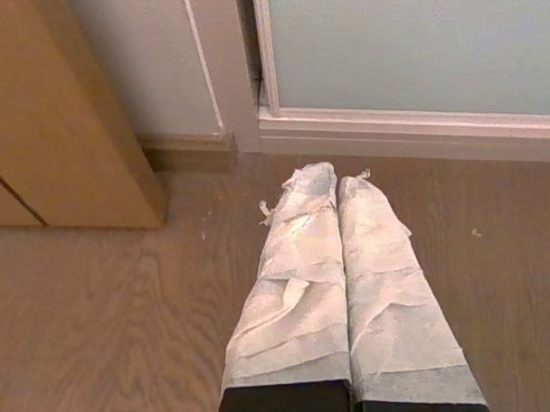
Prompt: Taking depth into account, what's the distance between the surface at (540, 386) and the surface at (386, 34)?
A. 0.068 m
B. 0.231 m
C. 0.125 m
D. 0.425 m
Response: D

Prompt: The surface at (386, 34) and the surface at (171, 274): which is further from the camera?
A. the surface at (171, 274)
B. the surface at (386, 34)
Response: A

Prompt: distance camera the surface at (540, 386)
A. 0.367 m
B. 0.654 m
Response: B

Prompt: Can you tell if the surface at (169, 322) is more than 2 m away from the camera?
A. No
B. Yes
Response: A

